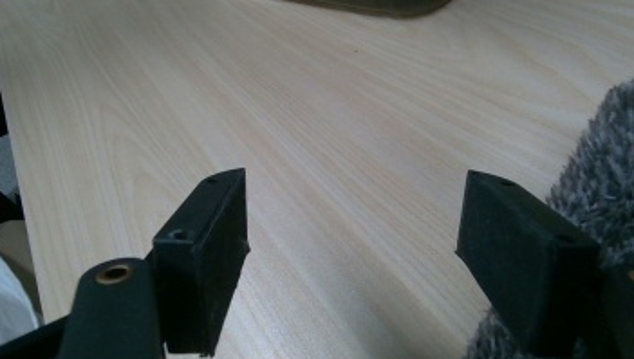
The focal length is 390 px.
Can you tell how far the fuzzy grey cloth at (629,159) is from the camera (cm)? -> 9.7 centimetres
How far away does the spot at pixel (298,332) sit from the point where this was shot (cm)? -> 14.3 centimetres
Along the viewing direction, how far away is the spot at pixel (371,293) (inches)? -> 5.6 inches
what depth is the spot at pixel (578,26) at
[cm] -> 17.9 centimetres
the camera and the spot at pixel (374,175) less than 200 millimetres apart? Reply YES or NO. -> YES
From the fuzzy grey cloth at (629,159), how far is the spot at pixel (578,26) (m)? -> 0.114 metres
